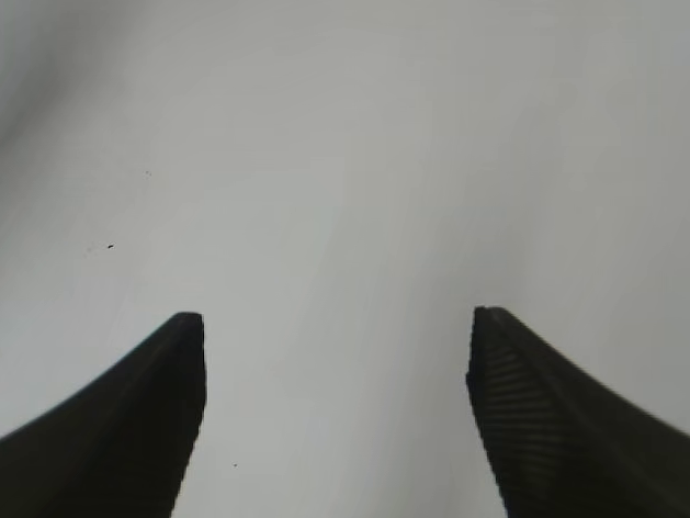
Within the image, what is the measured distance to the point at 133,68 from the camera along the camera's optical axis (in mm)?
411

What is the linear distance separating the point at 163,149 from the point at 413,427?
27.5 cm

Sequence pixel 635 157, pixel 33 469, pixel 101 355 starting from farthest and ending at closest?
pixel 635 157 → pixel 101 355 → pixel 33 469

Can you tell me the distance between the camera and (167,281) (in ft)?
1.290

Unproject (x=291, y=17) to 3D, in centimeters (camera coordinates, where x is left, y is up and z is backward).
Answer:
(4.3, 19.3, -42.5)

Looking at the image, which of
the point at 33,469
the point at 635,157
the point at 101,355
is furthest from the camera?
the point at 635,157

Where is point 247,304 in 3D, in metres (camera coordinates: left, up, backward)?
(0.071, -0.033, -0.395)

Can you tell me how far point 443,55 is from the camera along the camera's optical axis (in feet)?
1.407

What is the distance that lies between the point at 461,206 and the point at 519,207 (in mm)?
45

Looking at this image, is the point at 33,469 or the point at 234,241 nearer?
the point at 33,469

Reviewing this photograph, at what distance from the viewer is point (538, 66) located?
433mm

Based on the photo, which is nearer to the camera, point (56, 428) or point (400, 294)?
point (56, 428)

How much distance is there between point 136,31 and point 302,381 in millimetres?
296

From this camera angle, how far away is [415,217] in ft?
1.345

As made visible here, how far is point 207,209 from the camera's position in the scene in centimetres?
40.1

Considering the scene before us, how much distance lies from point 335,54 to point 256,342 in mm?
232

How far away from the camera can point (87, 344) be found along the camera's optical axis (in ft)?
1.262

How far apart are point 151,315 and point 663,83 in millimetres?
441

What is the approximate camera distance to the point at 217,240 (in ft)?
1.309

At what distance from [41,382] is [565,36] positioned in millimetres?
477

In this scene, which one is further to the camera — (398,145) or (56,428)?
(398,145)

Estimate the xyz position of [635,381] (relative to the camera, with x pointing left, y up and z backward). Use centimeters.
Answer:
(-21.5, -9.0, -40.5)

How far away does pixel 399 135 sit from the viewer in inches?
16.45
